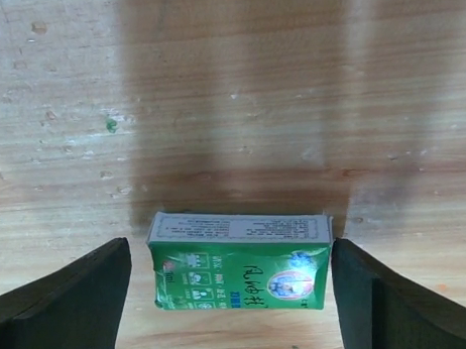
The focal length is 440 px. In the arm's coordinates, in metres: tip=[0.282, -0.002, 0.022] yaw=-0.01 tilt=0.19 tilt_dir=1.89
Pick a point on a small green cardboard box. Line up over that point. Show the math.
Small green cardboard box: pixel (234, 260)
Where the gripper would land: (230, 247)
Error right in the picture: about 0.003 m
Error up in the picture: about 0.009 m (measured in the arm's xy plane; from this camera angle, the point appears below the landing spot)
Picture right, in the arm's axes = (cos(yaw), sin(yaw)) = (cos(-0.01), sin(-0.01)) = (1.000, -0.010)
Picture up, in the arm's axes = (-sin(yaw), cos(yaw)) = (0.010, 1.000)
Move = error right * picture right + error up * picture up = 0.003 * (1.000, -0.010) + 0.009 * (0.010, 1.000) = (0.003, 0.009) m
Goal = tip + move = (0.282, -0.002) + (0.003, 0.009) = (0.285, 0.007) m
Length of the move = sqrt(0.003^2 + 0.009^2) = 0.009 m
Lined up before moving (within 0.02 m)? 0.009 < 0.02, so yes
